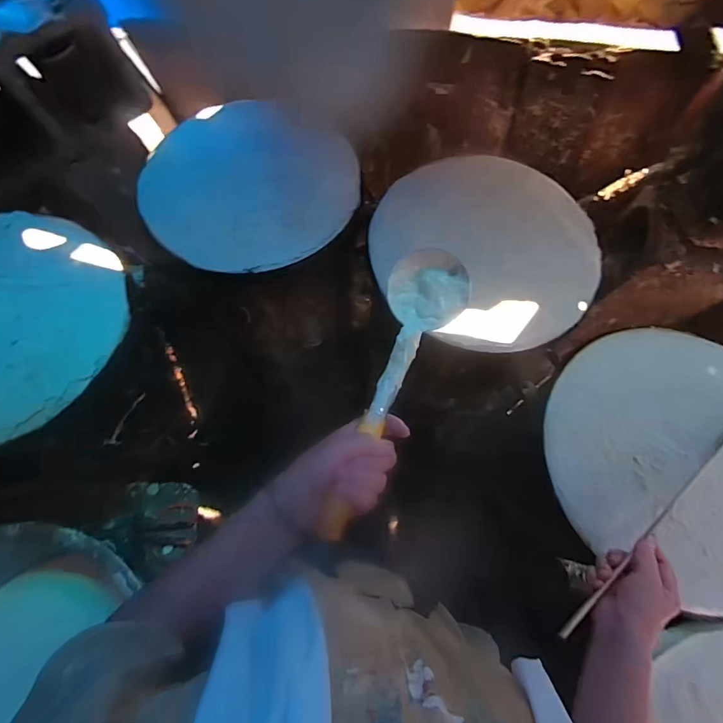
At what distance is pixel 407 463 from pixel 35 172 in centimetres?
104.7

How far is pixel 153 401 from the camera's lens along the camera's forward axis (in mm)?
792

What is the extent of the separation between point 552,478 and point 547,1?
782 millimetres

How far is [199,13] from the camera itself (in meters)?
0.80

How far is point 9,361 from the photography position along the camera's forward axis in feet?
1.88

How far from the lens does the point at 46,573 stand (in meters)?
0.90

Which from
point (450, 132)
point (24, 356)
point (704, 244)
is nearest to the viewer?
point (24, 356)

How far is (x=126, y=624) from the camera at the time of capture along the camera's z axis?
0.30m

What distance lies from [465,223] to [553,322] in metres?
0.21

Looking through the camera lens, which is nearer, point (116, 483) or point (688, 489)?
point (688, 489)

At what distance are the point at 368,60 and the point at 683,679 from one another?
1.12 meters

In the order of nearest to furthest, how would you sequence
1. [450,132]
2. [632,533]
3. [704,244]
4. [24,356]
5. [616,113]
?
[632,533] → [24,356] → [704,244] → [616,113] → [450,132]

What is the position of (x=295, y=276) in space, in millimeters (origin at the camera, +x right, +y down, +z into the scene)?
(-123, -161, 771)

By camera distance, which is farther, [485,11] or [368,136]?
[368,136]

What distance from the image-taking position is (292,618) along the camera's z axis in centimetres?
28.1

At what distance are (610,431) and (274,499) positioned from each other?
461 mm

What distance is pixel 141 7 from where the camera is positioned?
852mm

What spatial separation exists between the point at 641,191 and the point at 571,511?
65.4 cm

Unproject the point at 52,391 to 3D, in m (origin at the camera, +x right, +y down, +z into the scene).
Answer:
(-0.424, 0.042, 0.572)

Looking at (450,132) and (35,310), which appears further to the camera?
(450,132)

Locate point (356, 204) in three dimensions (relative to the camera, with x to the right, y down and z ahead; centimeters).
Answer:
(-0.7, -27.2, 70.0)

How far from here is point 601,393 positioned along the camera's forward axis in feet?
1.86

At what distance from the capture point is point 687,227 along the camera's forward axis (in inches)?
26.36
